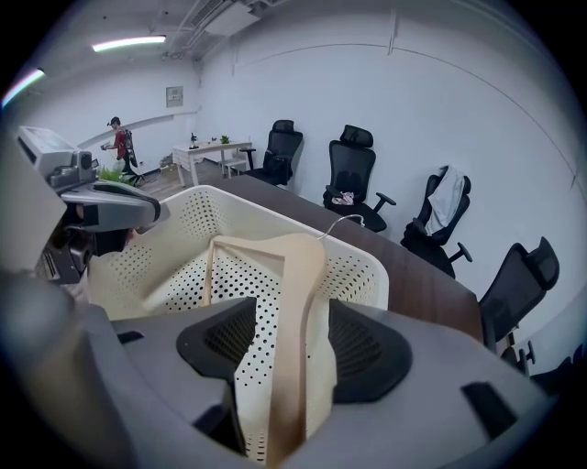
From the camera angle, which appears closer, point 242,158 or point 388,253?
point 388,253

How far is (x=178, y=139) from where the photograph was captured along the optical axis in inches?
106.31

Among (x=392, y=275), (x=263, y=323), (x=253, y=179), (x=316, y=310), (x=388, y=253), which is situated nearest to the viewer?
(x=263, y=323)

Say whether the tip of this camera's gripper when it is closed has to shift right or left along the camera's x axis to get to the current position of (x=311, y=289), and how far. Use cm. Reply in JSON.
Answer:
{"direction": "right", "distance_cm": 2.2}

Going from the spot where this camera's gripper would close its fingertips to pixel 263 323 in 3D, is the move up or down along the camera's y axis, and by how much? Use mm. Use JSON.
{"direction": "down", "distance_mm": 100}

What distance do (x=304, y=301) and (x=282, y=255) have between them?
2.61 inches

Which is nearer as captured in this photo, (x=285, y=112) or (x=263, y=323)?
(x=263, y=323)

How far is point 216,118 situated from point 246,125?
1.189m

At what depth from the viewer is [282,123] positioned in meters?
1.504

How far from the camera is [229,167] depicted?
204.1cm

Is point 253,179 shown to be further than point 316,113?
No

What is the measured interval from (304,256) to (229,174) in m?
2.432

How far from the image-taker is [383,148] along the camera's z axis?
1.132 metres

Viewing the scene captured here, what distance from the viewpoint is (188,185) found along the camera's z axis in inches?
85.54

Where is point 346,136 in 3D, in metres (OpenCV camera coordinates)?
(0.497, -0.905, 1.118)

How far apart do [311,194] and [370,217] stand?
977mm

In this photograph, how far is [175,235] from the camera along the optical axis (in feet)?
0.769

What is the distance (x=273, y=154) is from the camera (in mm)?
1699

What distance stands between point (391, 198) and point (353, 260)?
1.546 metres

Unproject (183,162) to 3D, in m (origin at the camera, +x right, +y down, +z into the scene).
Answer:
(-1.543, -0.978, 1.521)

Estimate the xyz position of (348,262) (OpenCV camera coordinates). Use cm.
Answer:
(7.3, 4.1, 17.7)

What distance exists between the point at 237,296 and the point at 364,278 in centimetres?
21.8

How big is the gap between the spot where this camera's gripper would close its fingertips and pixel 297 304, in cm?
1.3

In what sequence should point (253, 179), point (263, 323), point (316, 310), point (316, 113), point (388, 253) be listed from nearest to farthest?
point (263, 323)
point (316, 310)
point (388, 253)
point (253, 179)
point (316, 113)

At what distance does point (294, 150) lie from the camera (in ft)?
5.299

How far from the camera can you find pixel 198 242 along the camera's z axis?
288mm

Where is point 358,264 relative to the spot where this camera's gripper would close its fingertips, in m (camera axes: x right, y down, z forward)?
(0.091, -0.011, 0.062)
